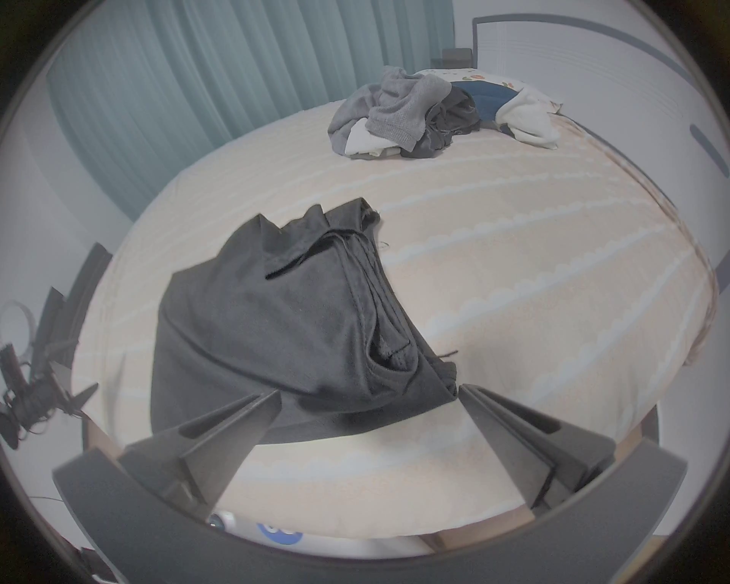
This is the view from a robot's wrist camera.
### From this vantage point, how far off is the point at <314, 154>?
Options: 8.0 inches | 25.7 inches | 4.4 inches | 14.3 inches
14.3 inches

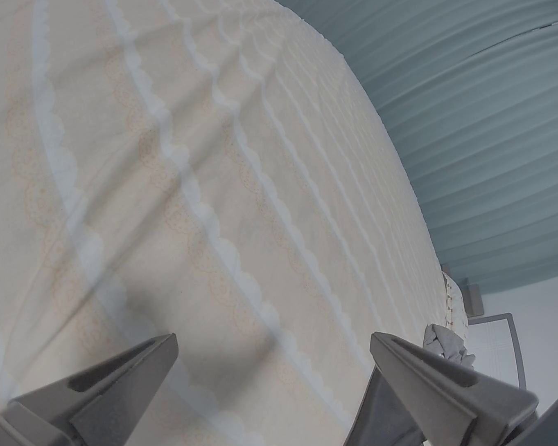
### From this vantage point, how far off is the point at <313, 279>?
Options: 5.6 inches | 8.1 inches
8.1 inches

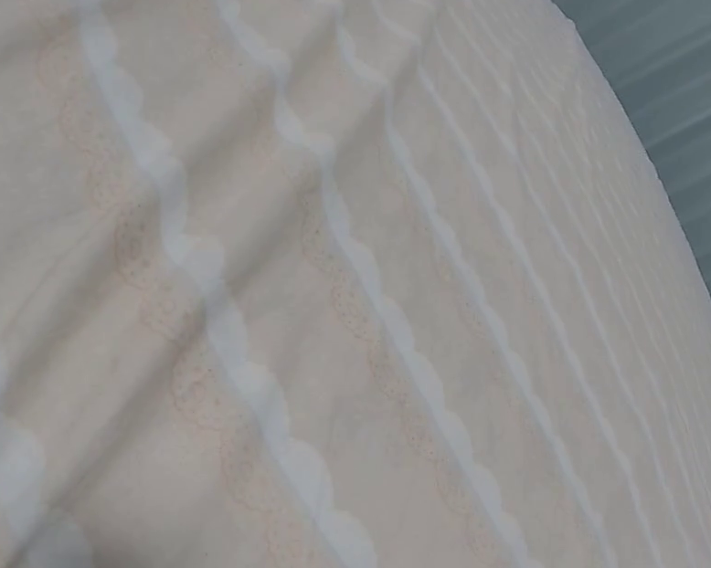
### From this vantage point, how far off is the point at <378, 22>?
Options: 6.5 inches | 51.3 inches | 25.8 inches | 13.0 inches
13.0 inches

